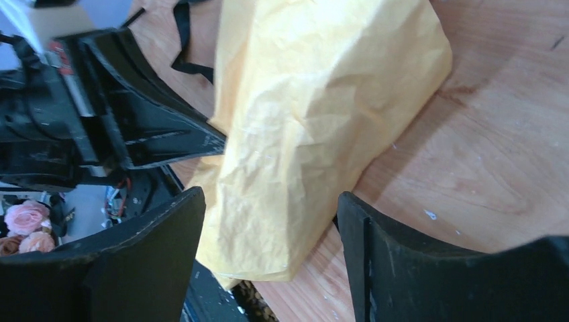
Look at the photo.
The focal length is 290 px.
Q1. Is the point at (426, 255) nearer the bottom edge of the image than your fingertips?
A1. yes

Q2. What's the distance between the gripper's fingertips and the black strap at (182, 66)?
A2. approx. 26.4 cm

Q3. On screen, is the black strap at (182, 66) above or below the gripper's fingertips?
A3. above

